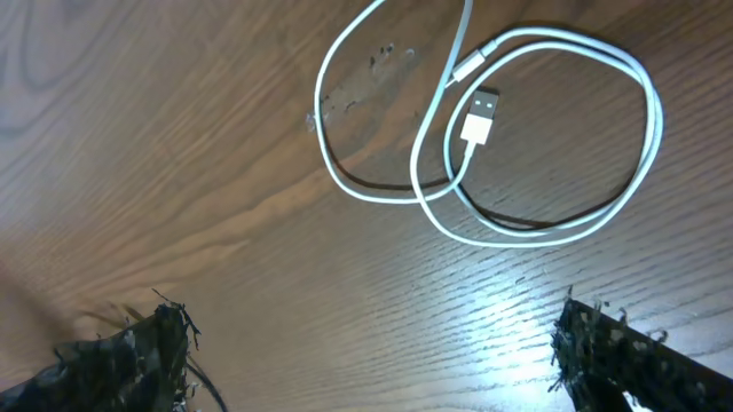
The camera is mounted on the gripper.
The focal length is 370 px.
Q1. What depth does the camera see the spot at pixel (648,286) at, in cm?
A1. Approximately 18.5 cm.

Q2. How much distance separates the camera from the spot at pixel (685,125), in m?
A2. Roughly 0.163 m from the viewpoint.

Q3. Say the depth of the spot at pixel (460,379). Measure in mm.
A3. I'd estimate 244 mm.

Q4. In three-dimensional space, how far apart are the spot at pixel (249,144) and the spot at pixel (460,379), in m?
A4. Looks like 0.217 m.

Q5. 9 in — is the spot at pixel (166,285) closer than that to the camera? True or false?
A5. False

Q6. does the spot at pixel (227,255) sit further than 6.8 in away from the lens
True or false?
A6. True

